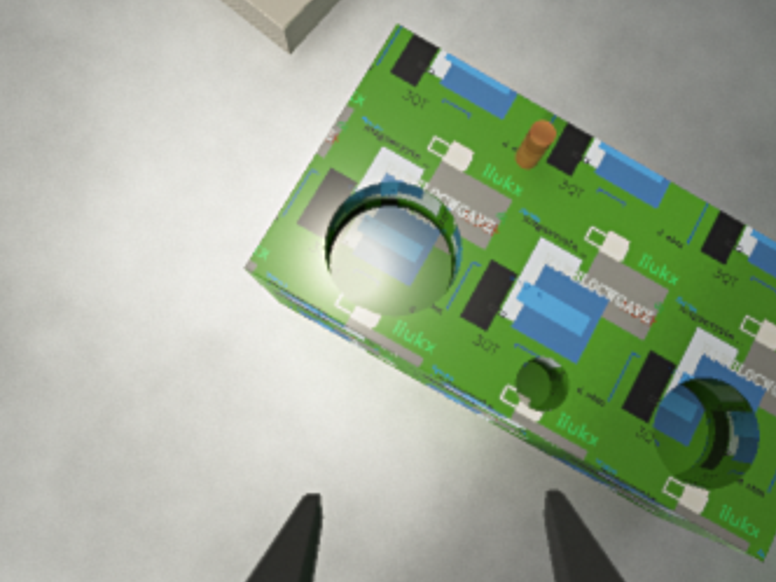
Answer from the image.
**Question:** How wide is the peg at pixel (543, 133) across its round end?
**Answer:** 8 millimeters

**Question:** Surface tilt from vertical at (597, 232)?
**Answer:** 90°

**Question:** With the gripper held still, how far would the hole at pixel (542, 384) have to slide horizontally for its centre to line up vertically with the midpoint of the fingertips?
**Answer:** 47 millimeters

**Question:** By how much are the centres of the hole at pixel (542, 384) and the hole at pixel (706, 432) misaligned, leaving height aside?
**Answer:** 54 millimeters

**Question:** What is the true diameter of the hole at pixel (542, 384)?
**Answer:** 17 millimeters

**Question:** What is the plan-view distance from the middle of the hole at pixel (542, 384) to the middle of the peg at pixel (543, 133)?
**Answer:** 73 millimeters

